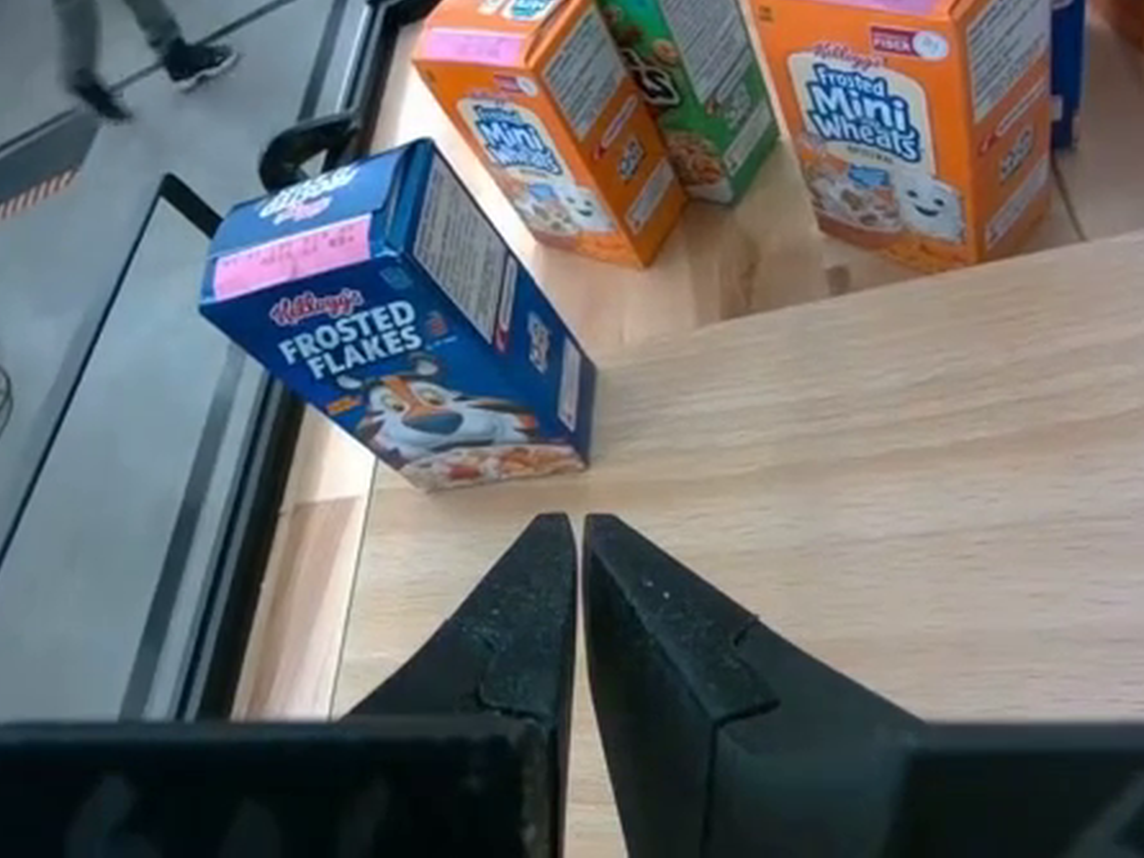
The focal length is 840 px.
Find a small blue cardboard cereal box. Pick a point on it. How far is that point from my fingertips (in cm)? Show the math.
Where the fingertips would meet: pixel (578, 549), depth ≈ 11.0 cm
Small blue cardboard cereal box: pixel (371, 291), depth ≈ 21.9 cm
Forward = object depth − fingertip depth = 21.9 − 11.0 = 10.9 cm
Right of the fingertips ≈ -4.4 cm
Down from the fingertips ≈ -4.8 cm
Distance = √(forward² + right² + down²) = √(10.9² + (-4.4)² + (-4.8)²) = 12.7 cm
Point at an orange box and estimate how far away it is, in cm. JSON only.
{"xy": [520, 65], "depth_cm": 30.1}
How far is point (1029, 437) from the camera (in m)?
0.227
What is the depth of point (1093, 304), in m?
0.236
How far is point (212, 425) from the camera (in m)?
1.940
